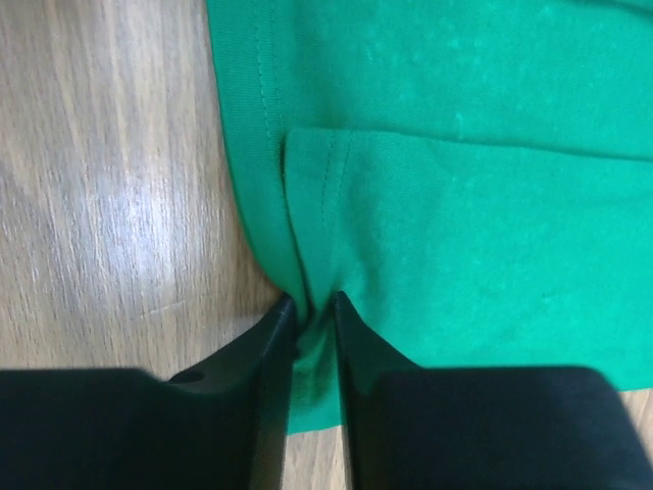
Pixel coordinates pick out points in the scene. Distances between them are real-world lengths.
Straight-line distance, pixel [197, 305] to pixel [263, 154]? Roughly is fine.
59mm.
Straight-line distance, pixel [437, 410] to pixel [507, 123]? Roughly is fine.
139mm.
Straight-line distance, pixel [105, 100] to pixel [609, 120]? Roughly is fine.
179mm.
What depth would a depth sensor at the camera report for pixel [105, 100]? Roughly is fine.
119mm.
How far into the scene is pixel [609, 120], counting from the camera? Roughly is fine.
153mm.
